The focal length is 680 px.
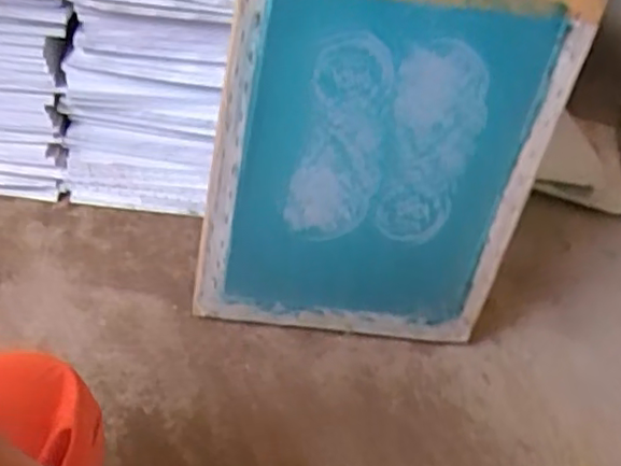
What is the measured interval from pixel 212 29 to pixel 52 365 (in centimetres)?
49.7

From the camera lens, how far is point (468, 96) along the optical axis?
762mm

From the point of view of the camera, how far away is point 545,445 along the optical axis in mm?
842

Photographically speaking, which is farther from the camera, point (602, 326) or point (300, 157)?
point (602, 326)

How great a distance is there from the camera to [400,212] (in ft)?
2.741

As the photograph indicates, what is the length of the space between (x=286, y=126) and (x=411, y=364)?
35.4cm

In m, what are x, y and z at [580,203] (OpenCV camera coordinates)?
(0.419, -0.044, 1.167)

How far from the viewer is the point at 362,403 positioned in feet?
2.764

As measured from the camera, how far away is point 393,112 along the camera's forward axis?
30.04 inches

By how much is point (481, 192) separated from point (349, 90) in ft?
0.648

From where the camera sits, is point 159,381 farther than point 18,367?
Yes

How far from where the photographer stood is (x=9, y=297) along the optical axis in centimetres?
82.6

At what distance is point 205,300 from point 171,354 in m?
0.081

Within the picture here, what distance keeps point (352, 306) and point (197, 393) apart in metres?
0.229

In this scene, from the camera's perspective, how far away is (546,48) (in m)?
0.746

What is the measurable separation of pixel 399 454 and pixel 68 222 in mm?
541

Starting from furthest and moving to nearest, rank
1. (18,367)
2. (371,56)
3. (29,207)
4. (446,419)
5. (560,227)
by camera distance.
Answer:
(560,227) → (29,207) → (446,419) → (371,56) → (18,367)

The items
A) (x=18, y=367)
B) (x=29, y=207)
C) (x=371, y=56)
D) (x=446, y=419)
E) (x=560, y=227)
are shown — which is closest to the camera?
(x=18, y=367)

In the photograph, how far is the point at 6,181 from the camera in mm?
939

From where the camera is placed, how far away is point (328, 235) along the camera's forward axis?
837 millimetres

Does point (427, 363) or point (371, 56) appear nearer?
point (371, 56)

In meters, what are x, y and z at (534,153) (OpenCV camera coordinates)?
(0.242, -0.087, 0.808)

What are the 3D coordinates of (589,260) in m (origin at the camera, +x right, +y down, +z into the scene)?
(0.407, 0.044, 1.096)
